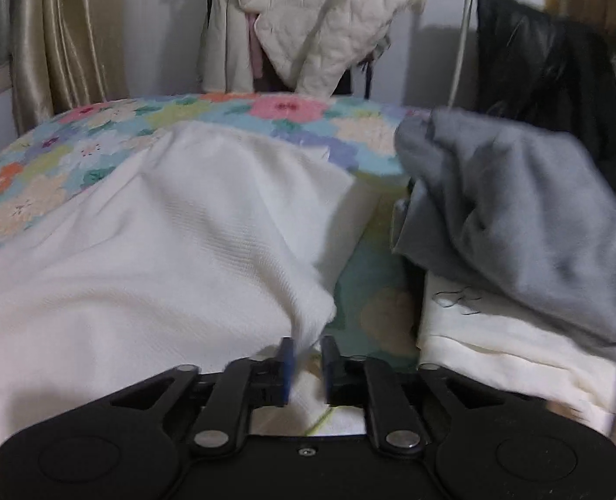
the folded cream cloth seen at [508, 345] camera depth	5.1 inches
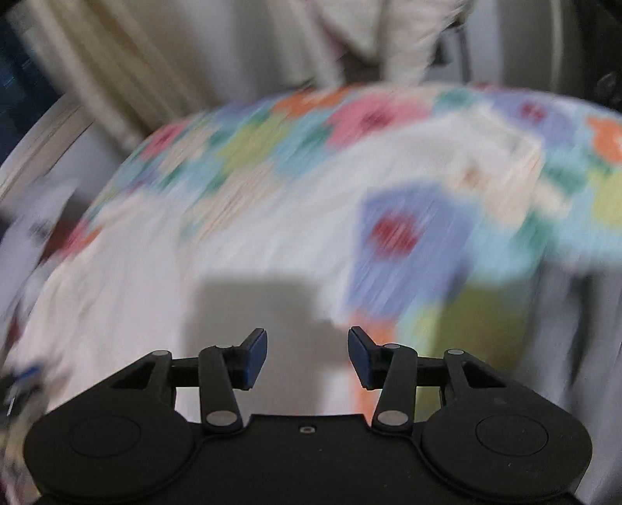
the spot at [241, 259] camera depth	12.0 inches
